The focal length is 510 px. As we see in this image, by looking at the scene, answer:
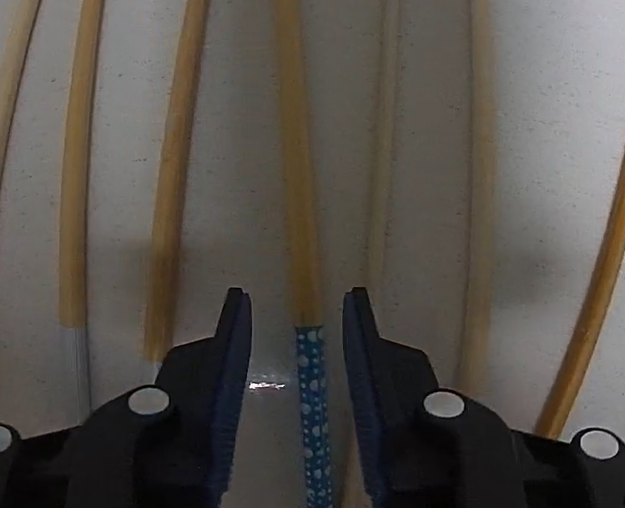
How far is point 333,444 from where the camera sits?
138mm

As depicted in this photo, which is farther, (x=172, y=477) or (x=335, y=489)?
(x=335, y=489)

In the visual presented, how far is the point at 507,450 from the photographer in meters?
0.070

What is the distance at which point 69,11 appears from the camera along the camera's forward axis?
0.134 meters

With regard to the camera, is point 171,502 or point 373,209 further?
point 373,209

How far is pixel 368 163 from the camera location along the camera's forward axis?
0.440 feet

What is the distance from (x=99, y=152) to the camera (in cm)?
13.6

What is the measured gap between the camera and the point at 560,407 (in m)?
0.134

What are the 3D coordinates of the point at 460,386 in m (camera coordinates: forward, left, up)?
(0.136, -0.041, -0.038)

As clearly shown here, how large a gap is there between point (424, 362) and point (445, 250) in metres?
0.048

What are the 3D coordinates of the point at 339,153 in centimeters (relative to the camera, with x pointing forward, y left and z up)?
(13.4, -0.7, 2.6)

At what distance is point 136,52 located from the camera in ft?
0.440

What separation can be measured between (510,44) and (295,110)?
66 mm

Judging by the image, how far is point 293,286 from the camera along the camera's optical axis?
13.4cm

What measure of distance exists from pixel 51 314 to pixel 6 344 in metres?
0.022

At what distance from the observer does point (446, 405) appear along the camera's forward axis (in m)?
0.080

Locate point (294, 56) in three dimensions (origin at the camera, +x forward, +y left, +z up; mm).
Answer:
(133, 5, 54)

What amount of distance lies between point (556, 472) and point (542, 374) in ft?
0.232

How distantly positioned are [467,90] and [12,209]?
139mm

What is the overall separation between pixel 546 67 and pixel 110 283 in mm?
140

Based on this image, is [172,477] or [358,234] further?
[358,234]
